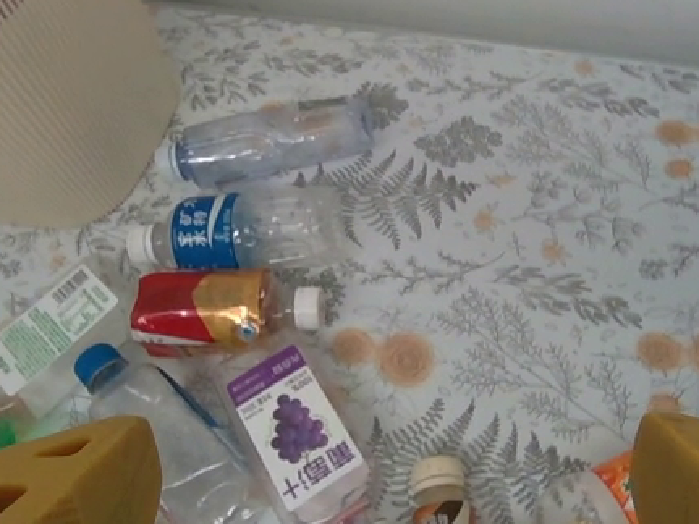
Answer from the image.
Moving straight along its axis, the tool tip reaches the level of the bottle at [258, 225] after 341 millimetres.
I need to move sideways to line up with the beige ribbed wastebasket, and the move is 250 millimetres left.
Measured against the claw, the bottle at [258, 225] lies left.
The beige ribbed wastebasket lies at roughly 430 millimetres from the camera.
